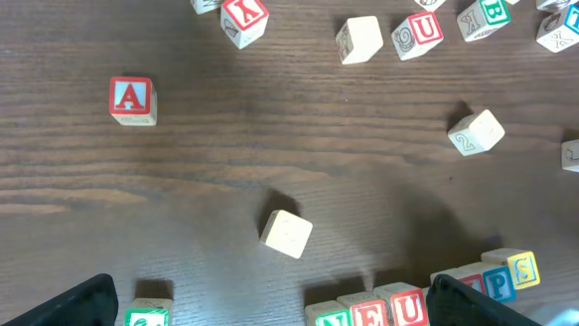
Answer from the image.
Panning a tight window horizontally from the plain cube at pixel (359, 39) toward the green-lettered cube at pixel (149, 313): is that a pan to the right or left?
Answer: left
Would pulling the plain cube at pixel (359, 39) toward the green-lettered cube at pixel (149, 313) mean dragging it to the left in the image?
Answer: yes
